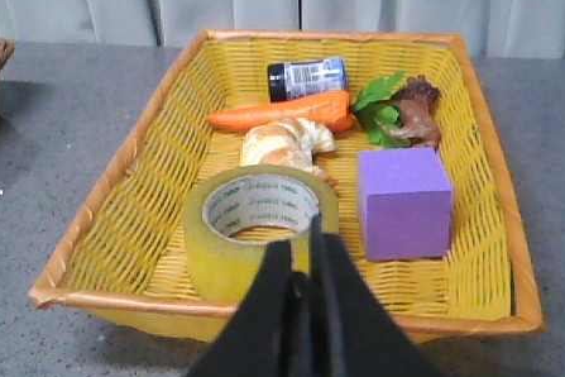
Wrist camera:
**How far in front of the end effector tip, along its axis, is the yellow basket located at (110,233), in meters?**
0.279 m.

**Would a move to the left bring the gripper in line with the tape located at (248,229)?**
Yes.

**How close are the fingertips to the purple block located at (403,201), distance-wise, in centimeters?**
32.6 cm.

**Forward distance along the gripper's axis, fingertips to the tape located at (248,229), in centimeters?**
33.2 cm.

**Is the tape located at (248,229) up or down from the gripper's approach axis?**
Down.

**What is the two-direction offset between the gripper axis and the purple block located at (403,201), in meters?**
Right: 0.071 m and down: 0.137 m.

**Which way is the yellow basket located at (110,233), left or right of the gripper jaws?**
Left.

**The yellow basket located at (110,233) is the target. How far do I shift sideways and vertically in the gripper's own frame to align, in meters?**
Left: 0.133 m and down: 0.158 m.

